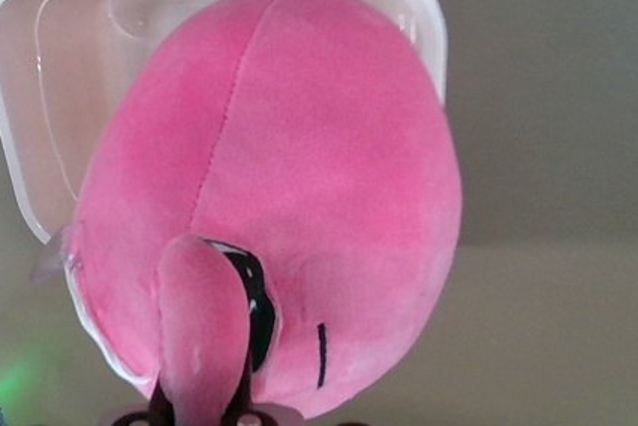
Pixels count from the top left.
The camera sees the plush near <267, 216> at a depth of 16.3 cm.
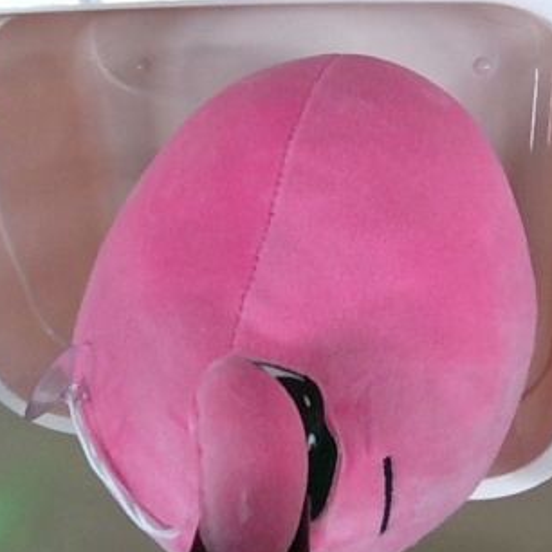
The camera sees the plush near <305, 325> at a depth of 16.4 cm.
